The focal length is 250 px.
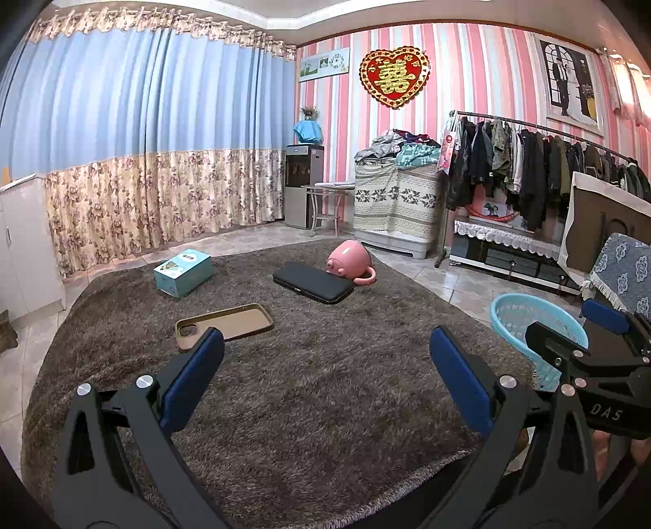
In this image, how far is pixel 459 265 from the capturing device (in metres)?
2.03

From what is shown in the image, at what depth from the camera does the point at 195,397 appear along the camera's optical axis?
0.234 ft

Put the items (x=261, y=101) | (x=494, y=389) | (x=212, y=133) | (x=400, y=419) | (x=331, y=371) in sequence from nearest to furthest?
(x=494, y=389), (x=400, y=419), (x=331, y=371), (x=212, y=133), (x=261, y=101)

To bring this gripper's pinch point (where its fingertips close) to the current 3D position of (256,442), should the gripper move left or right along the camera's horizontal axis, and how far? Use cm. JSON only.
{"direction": "left", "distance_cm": 6.3}

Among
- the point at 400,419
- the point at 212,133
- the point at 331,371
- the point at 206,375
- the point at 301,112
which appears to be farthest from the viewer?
the point at 301,112

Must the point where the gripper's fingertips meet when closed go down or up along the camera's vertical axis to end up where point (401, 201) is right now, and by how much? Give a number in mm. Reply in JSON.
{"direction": "up", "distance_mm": 535}

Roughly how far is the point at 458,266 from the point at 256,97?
9.318ft

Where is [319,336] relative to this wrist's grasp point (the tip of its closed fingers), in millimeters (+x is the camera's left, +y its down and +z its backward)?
(8, 76, -217)

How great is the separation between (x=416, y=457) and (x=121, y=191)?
252.3 centimetres

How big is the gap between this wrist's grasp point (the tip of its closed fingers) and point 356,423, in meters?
0.15

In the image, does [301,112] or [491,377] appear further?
[301,112]

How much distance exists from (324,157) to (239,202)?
45.98 inches

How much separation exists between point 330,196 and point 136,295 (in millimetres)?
2670

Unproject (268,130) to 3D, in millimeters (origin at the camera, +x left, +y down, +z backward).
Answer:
(691, -1581, -2741)

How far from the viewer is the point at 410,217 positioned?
207.8 centimetres

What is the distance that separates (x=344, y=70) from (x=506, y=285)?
2908mm

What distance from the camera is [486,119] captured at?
63.21 inches

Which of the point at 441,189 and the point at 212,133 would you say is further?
the point at 212,133

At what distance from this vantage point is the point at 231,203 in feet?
8.84

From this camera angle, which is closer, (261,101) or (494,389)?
(494,389)

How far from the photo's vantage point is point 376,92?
2.33 meters

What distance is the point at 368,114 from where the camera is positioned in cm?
247.1

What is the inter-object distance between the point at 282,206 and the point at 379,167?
154.1 cm

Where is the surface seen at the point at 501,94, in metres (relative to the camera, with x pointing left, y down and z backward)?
(-1.704, -1.591, -1.568)

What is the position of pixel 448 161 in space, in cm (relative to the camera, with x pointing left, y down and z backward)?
(-97.6, -77.4, -172.2)

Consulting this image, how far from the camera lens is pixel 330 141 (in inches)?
112.33

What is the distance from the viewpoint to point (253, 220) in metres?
2.98
